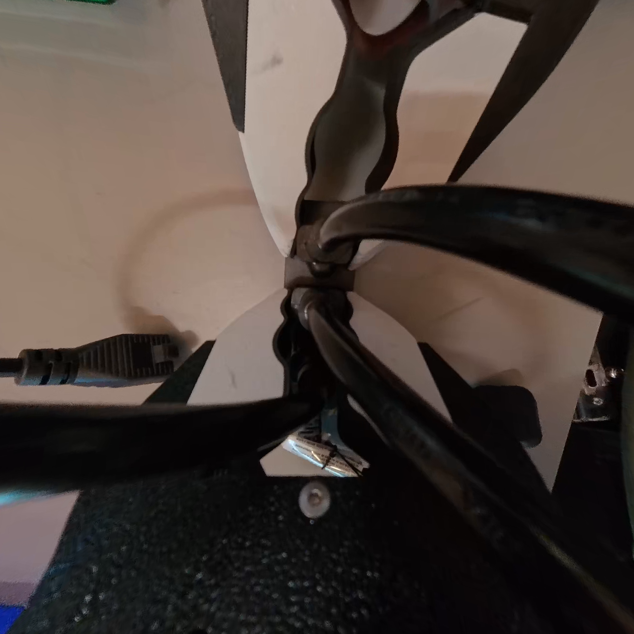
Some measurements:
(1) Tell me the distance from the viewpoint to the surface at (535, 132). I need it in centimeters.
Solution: approximately 15.2cm
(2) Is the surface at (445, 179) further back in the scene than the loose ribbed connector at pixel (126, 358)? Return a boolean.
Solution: false
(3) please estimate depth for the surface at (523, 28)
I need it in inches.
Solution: approximately 2.6in
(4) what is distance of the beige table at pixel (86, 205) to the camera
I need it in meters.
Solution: approximately 0.159m
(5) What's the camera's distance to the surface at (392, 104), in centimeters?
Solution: approximately 8.1cm
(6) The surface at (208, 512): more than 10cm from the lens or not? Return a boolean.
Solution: false
